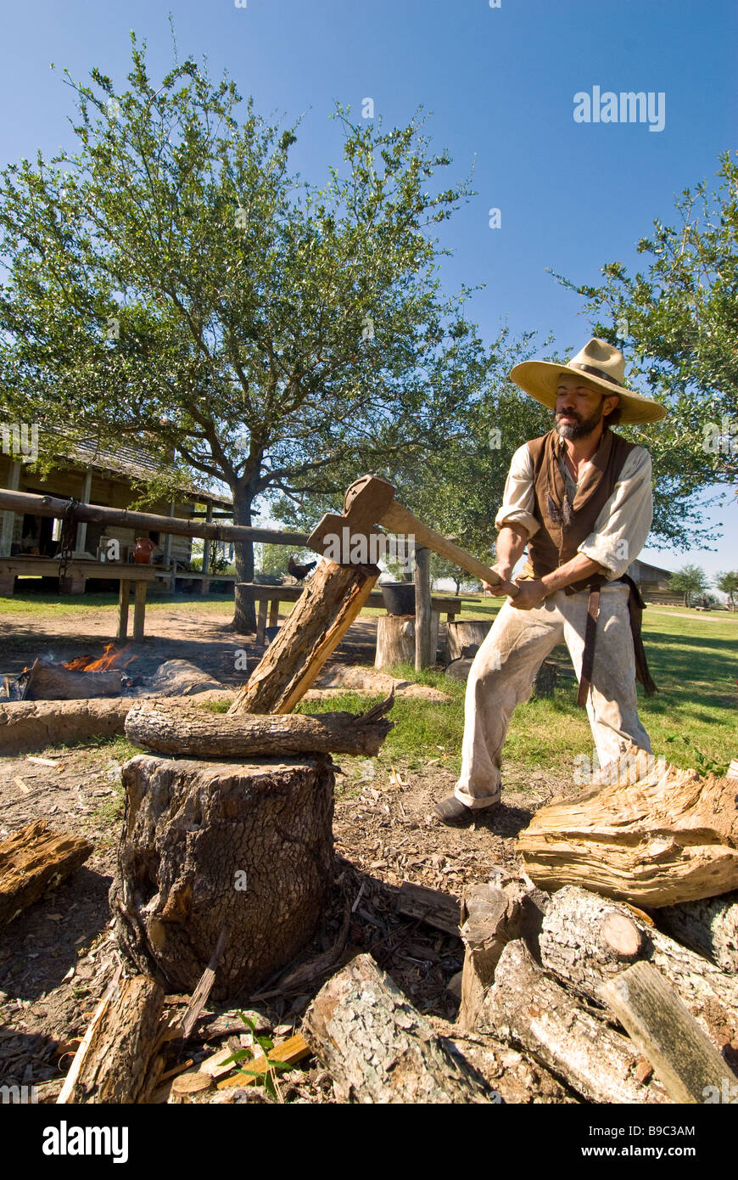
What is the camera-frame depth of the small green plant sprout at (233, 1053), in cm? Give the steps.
Opposite edges: (280, 1024), (218, 1089)
True size across the line of sight ≈ 26.3 cm
Size in pixels = sqrt((280 - 218)^2 + (1089 - 1024)^2) = 90 px
Focal length ≈ 560 px
Distance = focal length * true size / size in pixels = 560 * 26.3 / 90 = 163.6 cm
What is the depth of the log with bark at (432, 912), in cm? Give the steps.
Opposite edges: (396, 896), (460, 918)
True size across the line of sight ≈ 29.7 cm
Size in pixels = sqrt((460 - 396)^2 + (918 - 896)^2) = 68 px
Distance = focal length * true size / size in pixels = 560 * 29.7 / 68 = 244.6 cm
